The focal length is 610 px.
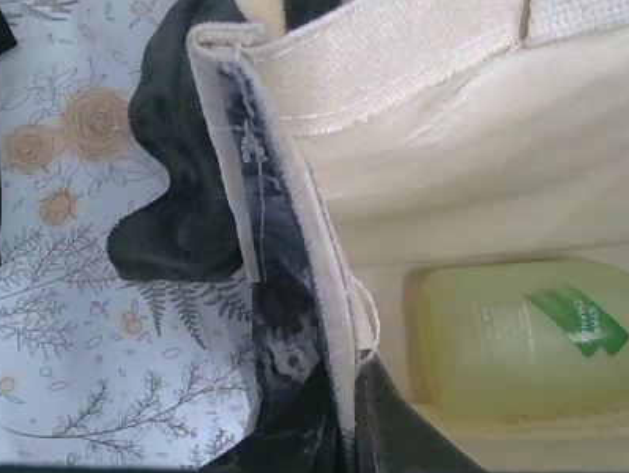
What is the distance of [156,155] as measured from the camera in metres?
0.309

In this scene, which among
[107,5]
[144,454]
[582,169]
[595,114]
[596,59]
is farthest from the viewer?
[107,5]

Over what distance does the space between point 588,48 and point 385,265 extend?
234mm

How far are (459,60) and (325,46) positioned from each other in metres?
0.033

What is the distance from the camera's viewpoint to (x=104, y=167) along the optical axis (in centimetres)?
38.0

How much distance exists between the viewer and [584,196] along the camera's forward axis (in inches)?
11.49

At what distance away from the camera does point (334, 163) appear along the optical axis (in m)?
0.151

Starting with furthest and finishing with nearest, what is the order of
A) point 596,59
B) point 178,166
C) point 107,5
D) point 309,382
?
point 107,5, point 178,166, point 596,59, point 309,382

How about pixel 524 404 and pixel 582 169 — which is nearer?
pixel 582 169

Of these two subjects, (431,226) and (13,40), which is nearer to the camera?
(431,226)

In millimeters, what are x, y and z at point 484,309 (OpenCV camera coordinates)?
(94, 40, 330)

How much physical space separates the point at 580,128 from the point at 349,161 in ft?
0.308

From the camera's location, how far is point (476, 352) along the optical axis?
1.048 feet

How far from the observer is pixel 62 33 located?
0.389 meters

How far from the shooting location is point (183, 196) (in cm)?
31.0

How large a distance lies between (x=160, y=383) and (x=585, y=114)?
27.9 cm

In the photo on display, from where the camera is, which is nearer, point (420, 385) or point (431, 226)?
point (431, 226)

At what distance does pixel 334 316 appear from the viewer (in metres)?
0.105

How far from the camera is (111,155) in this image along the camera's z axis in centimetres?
38.1

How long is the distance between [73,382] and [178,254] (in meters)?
0.121

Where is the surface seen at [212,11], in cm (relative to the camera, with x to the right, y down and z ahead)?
(-4.3, -9.4, 26.9)

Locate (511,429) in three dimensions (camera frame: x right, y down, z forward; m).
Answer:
(0.107, 0.105, 0.318)

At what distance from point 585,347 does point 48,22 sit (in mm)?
367
